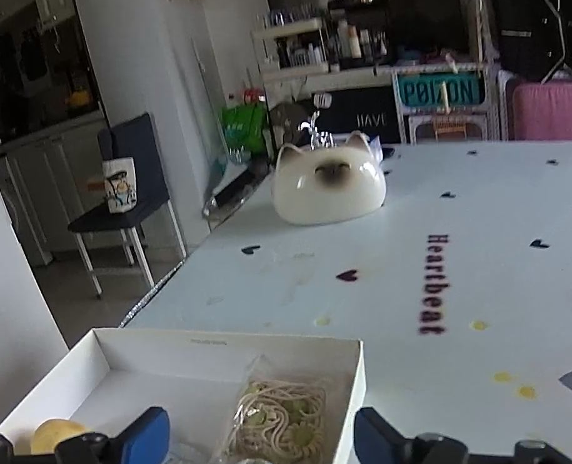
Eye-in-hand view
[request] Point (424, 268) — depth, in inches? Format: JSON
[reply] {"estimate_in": 20.6}
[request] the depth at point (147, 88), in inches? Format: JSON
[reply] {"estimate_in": 84.2}
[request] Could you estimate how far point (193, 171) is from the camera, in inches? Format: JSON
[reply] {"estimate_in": 89.7}
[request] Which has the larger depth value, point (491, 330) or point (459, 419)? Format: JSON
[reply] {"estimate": "point (491, 330)"}
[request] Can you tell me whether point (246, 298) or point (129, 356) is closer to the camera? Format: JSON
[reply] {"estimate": "point (129, 356)"}
